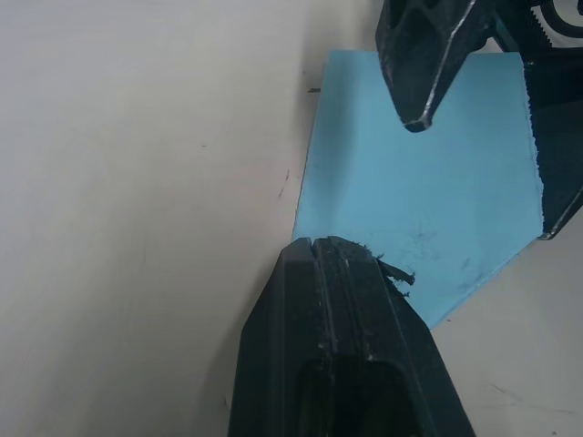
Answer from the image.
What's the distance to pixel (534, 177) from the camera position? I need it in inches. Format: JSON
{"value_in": 4.0}
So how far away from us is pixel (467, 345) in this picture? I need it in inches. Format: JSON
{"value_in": 3.8}
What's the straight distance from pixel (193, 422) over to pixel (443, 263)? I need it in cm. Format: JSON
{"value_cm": 7.4}
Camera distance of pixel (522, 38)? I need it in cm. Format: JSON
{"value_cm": 12.0}
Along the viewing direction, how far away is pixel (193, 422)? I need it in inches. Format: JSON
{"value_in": 3.3}
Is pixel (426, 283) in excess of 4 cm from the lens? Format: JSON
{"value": true}
